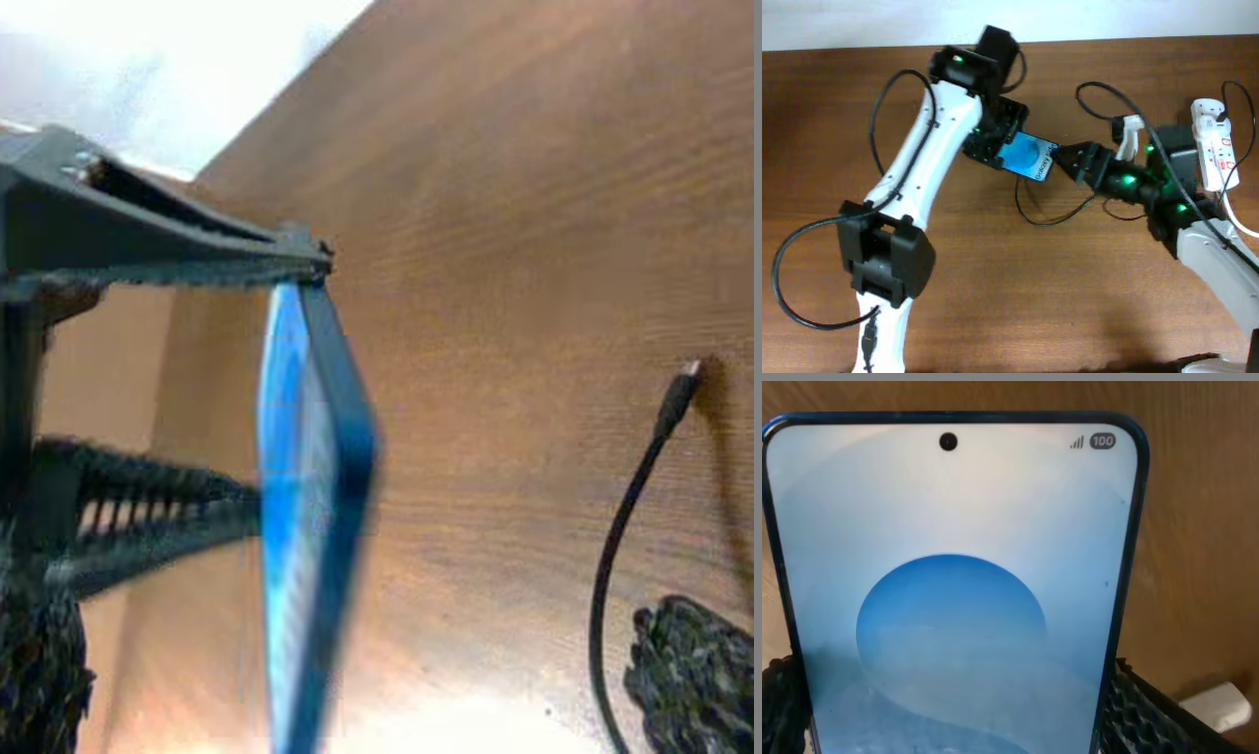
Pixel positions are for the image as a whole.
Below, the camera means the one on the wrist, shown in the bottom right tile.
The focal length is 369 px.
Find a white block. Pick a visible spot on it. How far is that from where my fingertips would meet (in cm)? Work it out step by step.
Where the fingertips would meet: at (957, 681), depth: about 9.5 cm
White block: at (1217, 707), depth: about 40.7 cm
Forward = object depth - fingertip depth = 40.7 - 9.5 = 31.2 cm
Right of the fingertips: about 28.7 cm
Down from the fingertips: about 14.2 cm
Distance = sqrt(forward^2 + right^2 + down^2) = sqrt(31.2^2 + 28.7^2 + 14.2^2) = 44.7 cm
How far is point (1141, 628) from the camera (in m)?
0.341
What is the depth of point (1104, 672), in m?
0.087
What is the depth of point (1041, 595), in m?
0.081
